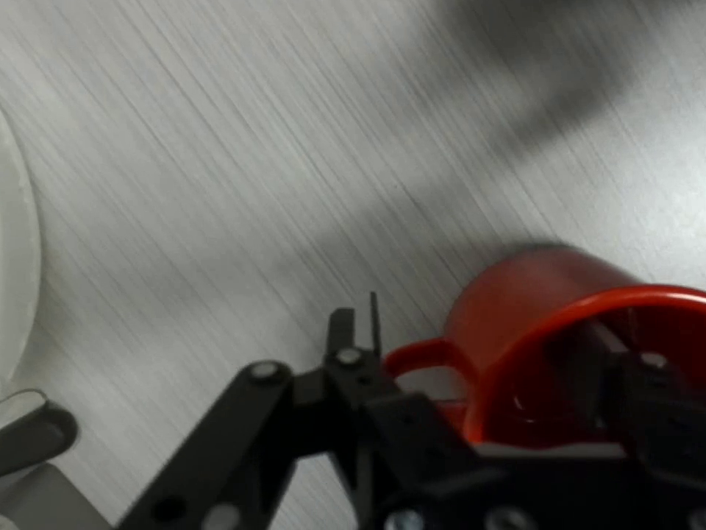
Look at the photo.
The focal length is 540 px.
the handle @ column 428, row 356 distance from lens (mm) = 213
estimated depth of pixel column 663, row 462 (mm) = 88
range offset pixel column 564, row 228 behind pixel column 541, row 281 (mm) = 36
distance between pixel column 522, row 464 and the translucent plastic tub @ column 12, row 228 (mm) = 194
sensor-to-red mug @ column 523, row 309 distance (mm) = 159
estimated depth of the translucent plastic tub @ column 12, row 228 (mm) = 200
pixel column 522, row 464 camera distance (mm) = 94
